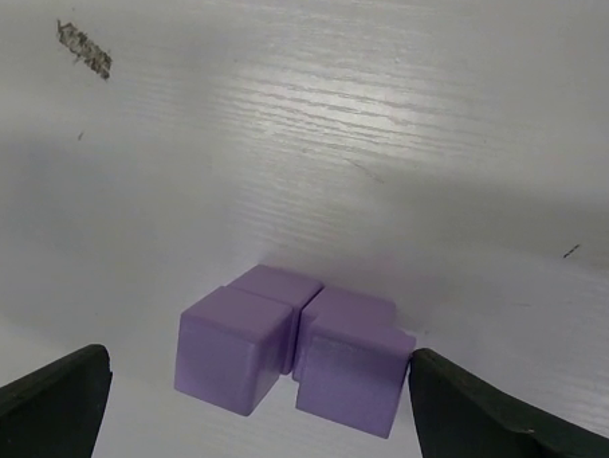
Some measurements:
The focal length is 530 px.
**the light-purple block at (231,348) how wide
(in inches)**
1.5

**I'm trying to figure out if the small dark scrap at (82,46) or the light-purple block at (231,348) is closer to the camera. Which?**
light-purple block

